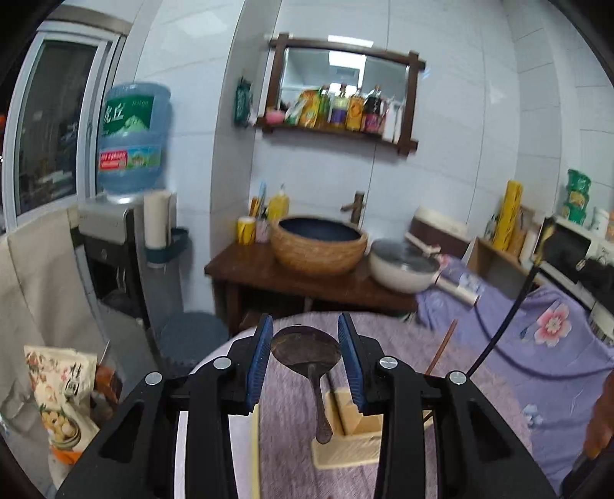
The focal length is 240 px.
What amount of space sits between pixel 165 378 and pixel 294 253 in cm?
73.8

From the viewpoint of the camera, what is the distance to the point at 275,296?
1086 mm

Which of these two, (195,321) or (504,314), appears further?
(195,321)

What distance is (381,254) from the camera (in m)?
0.81

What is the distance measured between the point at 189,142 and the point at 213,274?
49.8 cm

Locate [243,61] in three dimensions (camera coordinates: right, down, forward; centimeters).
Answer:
(-25.1, -78.2, 66.7)

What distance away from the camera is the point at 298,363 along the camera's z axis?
11.3 centimetres

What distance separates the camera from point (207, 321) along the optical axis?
0.91 m

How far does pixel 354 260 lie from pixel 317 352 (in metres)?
0.76

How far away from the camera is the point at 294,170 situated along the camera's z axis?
109.0 centimetres

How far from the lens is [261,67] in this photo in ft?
2.73

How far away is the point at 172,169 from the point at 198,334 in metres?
0.65

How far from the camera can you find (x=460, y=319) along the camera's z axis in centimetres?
69.3

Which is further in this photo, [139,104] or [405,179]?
[405,179]

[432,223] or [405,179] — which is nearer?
[432,223]

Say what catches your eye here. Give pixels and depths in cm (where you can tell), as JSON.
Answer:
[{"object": "food bag", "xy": [57, 395]}, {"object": "cream utensil holder", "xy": [347, 441], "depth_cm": 19.9}, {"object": "dark spoon", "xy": [307, 351], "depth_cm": 11.5}]

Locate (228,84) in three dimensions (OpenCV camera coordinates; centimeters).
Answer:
(-28.0, -62.7, 64.4)

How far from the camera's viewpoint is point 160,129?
606 millimetres
